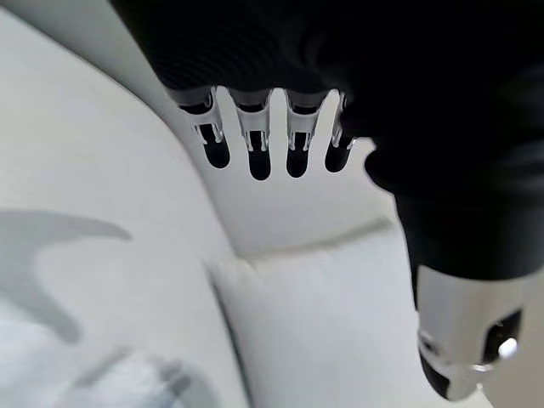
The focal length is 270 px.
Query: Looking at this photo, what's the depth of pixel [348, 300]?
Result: 0.450 metres
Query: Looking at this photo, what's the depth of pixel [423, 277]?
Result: 0.073 metres
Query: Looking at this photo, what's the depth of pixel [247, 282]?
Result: 0.438 metres
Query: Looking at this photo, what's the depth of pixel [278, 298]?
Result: 0.431 metres
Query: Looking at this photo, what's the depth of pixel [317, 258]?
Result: 0.479 metres
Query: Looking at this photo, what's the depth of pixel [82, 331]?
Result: 0.181 metres
